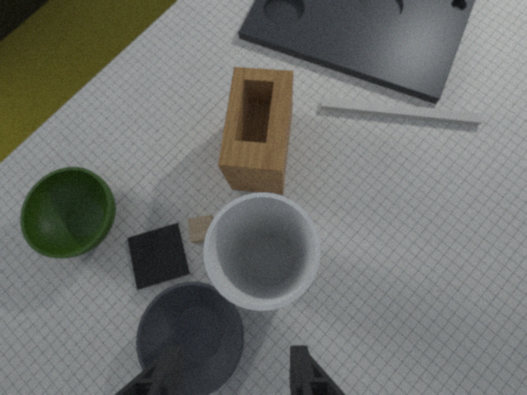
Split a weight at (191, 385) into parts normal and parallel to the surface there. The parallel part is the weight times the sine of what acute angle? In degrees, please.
56 deg.

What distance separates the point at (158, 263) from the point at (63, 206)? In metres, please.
0.110 meters.

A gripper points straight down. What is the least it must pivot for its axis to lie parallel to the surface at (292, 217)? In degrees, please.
6 deg.

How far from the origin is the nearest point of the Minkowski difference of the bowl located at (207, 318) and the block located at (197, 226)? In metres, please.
0.034 meters.

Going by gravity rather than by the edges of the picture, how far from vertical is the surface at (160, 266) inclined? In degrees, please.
90 deg.

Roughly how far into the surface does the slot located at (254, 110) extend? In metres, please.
0.036 meters.

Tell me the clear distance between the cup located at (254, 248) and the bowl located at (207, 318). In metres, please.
0.016 meters.

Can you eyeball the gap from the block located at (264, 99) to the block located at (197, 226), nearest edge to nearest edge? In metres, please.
0.031 meters.

